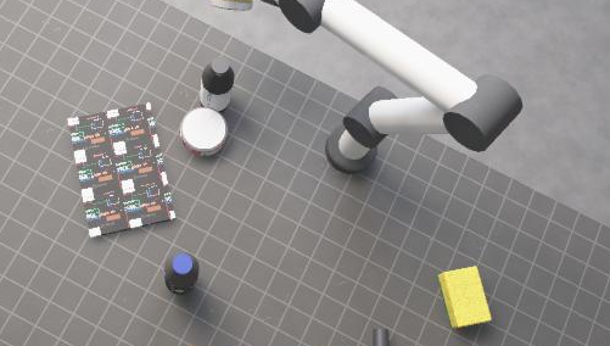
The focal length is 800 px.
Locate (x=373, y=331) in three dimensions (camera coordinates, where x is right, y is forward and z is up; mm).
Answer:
(116, 1408, -272)

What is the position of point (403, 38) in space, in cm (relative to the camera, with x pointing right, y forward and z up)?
(13.2, 107.9, 18.0)

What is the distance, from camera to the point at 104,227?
137.9 centimetres

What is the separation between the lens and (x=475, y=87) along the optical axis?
3.472 ft

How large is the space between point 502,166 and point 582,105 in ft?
1.085

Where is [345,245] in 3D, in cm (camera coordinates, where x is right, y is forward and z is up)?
(7.1, 145.3, -12.9)

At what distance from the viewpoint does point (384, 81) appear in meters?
2.370

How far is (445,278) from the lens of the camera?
1.429 meters

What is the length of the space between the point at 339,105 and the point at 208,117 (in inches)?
9.99

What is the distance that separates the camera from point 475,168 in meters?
1.533

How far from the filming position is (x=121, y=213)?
1.389m

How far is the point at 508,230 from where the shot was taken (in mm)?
1511

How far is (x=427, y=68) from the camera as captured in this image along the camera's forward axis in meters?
1.061

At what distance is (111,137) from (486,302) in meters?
0.719

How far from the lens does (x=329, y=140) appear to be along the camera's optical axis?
1.465 meters
